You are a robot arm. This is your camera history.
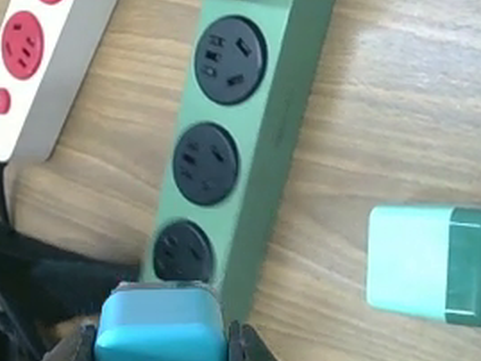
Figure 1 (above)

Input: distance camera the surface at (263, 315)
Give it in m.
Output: 0.326 metres.
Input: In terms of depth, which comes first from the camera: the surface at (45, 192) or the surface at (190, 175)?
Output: The surface at (190, 175).
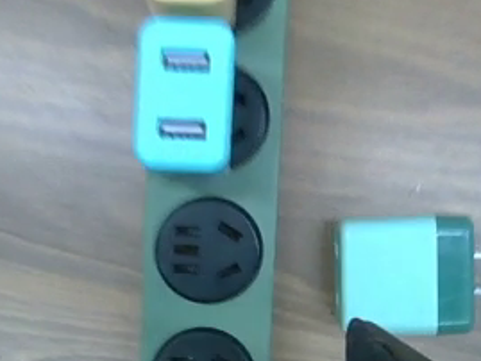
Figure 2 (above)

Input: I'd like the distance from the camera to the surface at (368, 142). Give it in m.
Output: 0.269 metres.
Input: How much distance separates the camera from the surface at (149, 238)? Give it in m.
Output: 0.241 metres.
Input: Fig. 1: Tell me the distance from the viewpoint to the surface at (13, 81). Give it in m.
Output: 0.387 metres.
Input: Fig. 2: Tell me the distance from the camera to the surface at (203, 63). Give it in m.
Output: 0.191 metres.
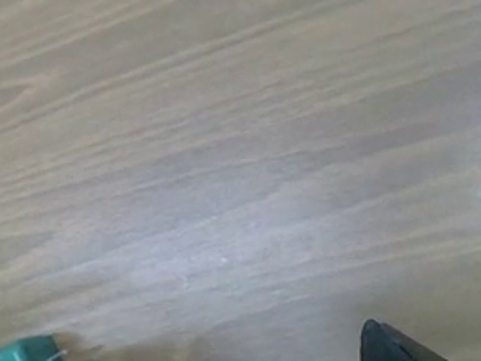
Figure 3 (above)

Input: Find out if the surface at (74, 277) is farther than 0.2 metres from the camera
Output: Yes.
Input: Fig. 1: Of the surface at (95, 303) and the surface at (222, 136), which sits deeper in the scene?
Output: The surface at (95, 303).
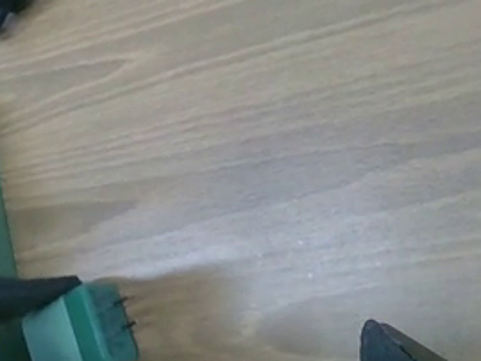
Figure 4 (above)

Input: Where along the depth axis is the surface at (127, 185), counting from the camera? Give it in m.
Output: 0.347 metres.
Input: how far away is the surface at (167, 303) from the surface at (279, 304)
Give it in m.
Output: 0.057 metres.
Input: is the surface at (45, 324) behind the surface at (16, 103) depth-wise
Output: No.
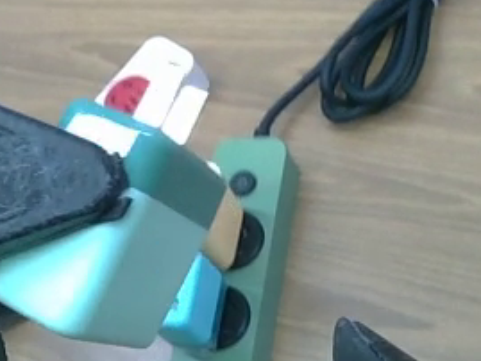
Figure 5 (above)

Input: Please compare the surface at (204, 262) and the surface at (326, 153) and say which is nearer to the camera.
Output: The surface at (204, 262).
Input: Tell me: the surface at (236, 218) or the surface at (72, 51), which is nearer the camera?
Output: The surface at (236, 218).
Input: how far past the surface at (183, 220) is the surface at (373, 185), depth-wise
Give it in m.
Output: 0.262 metres.
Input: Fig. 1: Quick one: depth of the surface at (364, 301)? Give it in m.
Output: 0.294 metres.
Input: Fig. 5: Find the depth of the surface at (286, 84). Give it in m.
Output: 0.465 metres.
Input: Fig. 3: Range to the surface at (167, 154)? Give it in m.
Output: 0.305 metres.
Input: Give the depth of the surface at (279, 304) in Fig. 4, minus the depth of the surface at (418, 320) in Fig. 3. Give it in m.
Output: 0.042 metres.
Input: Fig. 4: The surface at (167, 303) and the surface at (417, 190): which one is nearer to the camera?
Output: The surface at (417, 190).
